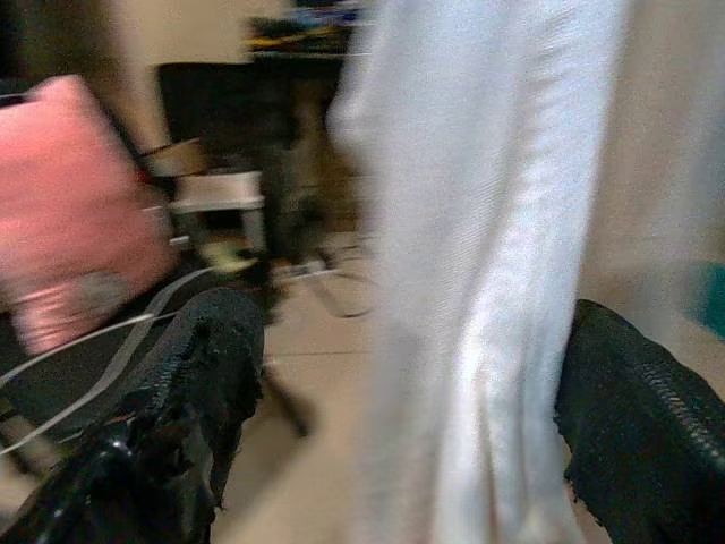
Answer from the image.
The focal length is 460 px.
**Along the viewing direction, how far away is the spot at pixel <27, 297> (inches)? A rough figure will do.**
Maybe 28 inches.

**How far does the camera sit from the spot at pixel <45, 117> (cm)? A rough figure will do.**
The depth is 72 centimeters.

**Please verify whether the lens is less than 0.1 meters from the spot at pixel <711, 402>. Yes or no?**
Yes

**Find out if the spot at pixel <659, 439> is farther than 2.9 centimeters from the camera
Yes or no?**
Yes

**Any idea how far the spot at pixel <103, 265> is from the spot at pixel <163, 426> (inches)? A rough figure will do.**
Roughly 32 inches.

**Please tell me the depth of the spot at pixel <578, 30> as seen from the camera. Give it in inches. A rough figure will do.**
The camera is 3 inches from the spot at pixel <578, 30>.

